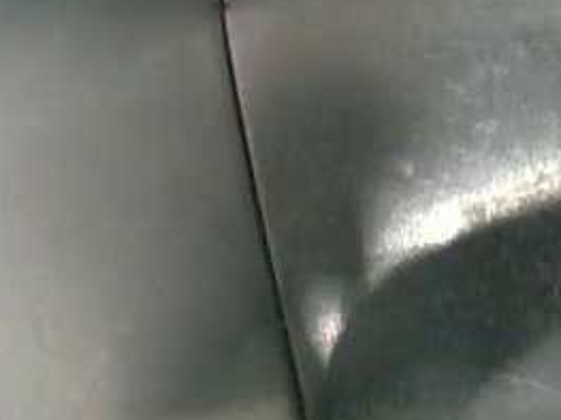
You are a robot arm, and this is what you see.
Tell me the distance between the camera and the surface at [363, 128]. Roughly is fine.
I'd say 82 millimeters.
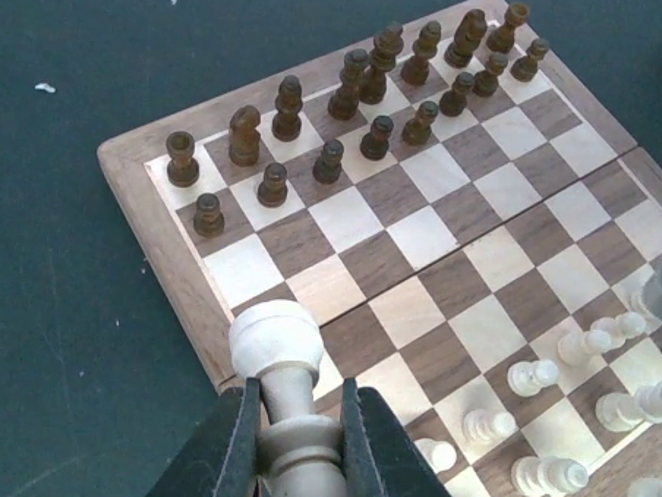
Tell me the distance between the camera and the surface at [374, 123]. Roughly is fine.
I'd say 304 millimeters.
